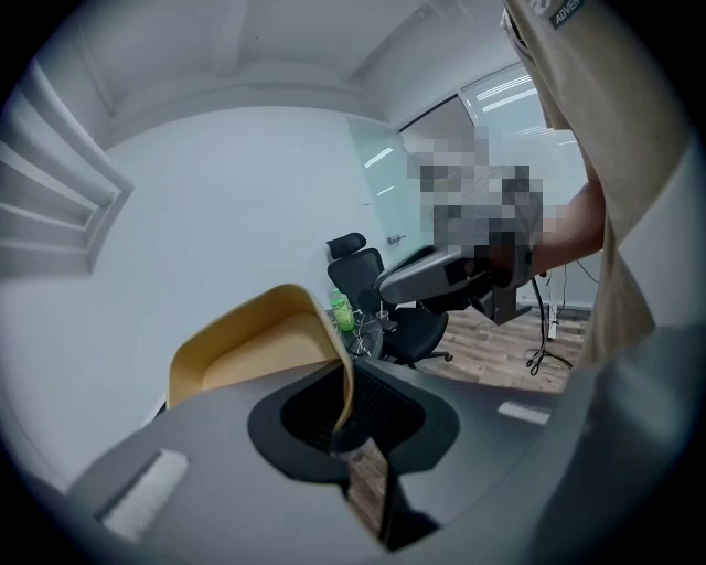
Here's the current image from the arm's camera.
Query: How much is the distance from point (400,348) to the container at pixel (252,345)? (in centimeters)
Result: 95.7 centimeters
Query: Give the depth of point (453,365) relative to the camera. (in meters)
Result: 1.109 meters
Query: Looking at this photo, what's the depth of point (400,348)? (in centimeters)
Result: 94.2 centimeters
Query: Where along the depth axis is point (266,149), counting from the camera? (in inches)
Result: 39.3 inches
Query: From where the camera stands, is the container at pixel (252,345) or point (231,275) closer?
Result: The container at pixel (252,345)
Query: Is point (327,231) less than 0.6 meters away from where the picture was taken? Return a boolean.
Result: False
